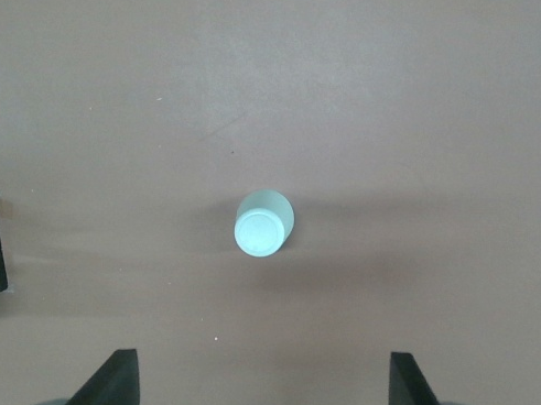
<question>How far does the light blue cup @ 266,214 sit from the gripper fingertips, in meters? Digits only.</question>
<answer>0.303</answer>
